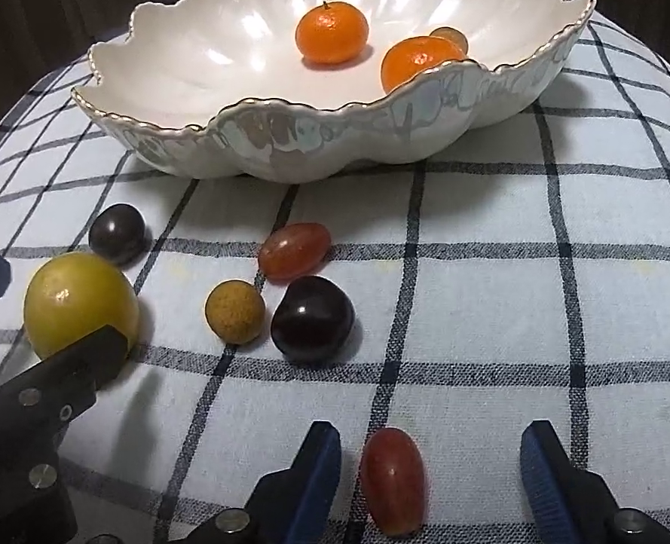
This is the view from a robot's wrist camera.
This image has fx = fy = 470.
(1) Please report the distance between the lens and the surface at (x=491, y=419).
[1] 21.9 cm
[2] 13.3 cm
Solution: 2
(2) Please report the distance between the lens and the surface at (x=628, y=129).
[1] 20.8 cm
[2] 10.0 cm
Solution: 1
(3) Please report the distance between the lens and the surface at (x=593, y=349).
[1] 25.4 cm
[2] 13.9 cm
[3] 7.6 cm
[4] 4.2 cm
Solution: 2
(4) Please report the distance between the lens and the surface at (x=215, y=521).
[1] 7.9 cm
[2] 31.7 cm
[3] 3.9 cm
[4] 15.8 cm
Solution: 1
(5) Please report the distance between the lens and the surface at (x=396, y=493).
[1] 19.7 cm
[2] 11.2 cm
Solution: 2
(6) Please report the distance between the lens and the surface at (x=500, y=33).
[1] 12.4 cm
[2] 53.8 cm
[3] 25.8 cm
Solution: 3
